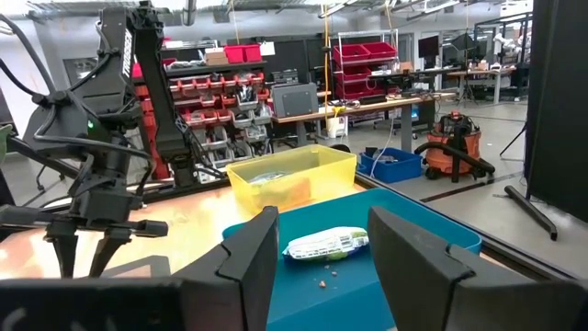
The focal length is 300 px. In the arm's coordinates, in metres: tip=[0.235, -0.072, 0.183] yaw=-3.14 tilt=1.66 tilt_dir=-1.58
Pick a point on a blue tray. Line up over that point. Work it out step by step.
Blue tray: pixel (345, 306)
Where the gripper would land: below the image
Gap right in the image: about 0.019 m
Gap up in the image: about 0.125 m
Image right, in the arm's axes = (cos(yaw), sin(yaw)) = (cos(-3.14), sin(-3.14)) = (-1.000, -0.002)
Image up, in the arm's axes = (-sin(yaw), cos(yaw)) = (0.002, -1.000)
Move = gap right * image right + gap up * image up = 0.019 * (-1.000, -0.002) + 0.125 * (0.002, -1.000) = (-0.019, -0.125) m
New position = tip + move = (0.235, -0.072) + (-0.019, -0.125) = (0.216, -0.197) m
Length of the move = sqrt((-0.019)^2 + (-0.125)^2) = 0.126 m
Already lined up (within 0.02 m)? 0.126 >= 0.02, so no
